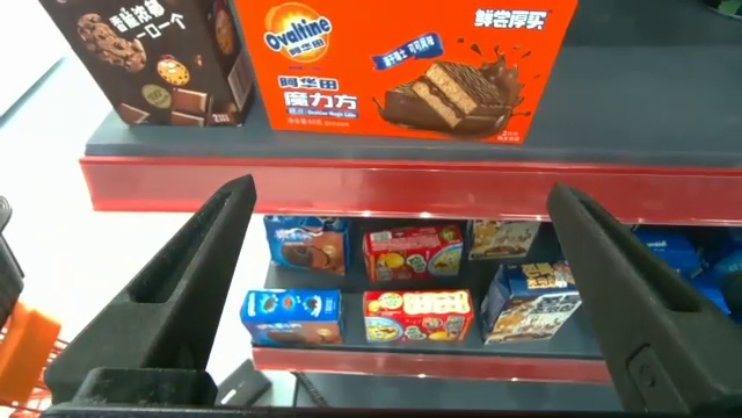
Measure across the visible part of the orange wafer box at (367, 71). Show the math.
True size ≈ 15.7 cm
Endpoints: (255, 71), (550, 71)
Size in the image = 550 − 255 = 295 px
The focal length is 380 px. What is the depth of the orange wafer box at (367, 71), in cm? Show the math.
Distance from the camera = focal length × true size ÷ size in the image = 380 × 15.7 ÷ 295 = 20.2 cm
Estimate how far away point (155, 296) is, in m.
0.082
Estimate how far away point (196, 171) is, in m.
0.229
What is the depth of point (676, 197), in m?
0.227
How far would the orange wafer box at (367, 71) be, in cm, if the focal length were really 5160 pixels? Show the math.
Distance from the camera = focal length × true size ÷ size in the image = 5160 × 15.7 ÷ 295 = 274.6 cm
